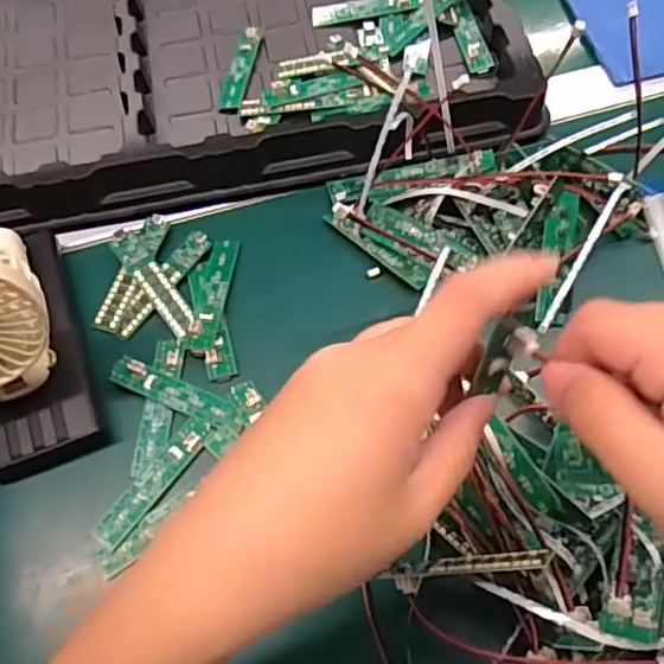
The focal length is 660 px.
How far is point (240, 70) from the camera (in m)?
0.491
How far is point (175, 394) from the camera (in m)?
0.392
